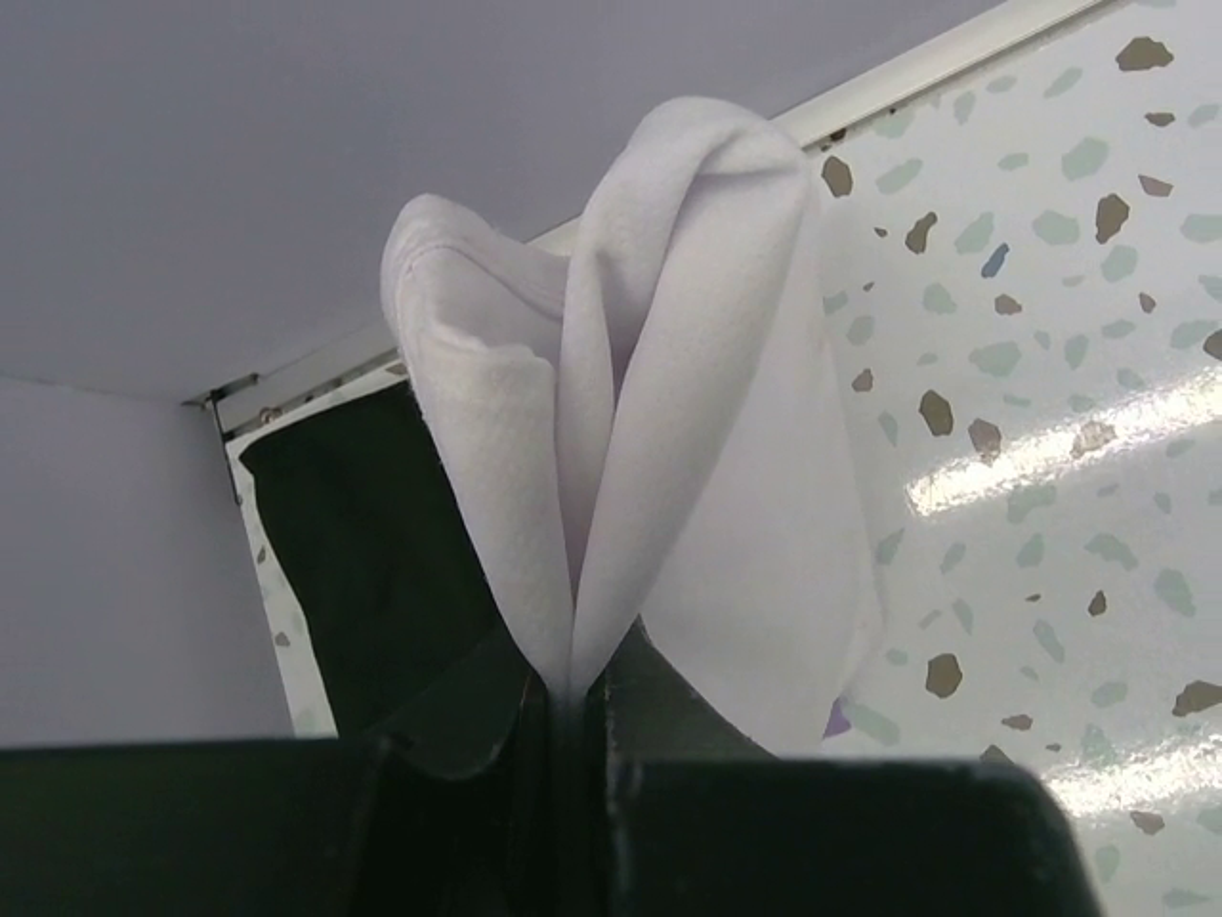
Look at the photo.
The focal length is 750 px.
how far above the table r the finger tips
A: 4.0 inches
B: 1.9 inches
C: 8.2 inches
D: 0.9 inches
C
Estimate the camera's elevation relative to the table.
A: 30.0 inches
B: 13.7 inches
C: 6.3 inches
B
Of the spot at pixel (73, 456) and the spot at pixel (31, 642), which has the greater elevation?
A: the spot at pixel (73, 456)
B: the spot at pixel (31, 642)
B
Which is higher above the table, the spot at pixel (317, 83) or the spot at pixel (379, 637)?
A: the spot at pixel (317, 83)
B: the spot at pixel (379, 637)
A
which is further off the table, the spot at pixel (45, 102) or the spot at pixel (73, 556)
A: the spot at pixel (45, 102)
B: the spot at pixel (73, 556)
A
